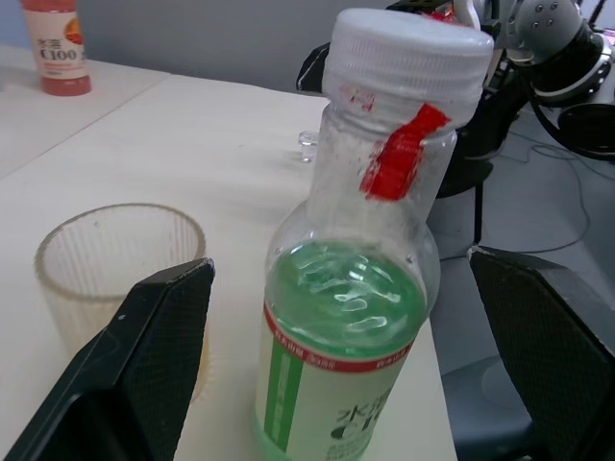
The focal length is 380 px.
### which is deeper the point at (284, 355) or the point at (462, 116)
the point at (284, 355)

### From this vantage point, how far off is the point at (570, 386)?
64 mm

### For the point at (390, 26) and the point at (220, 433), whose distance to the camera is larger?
the point at (220, 433)

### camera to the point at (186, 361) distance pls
78 mm

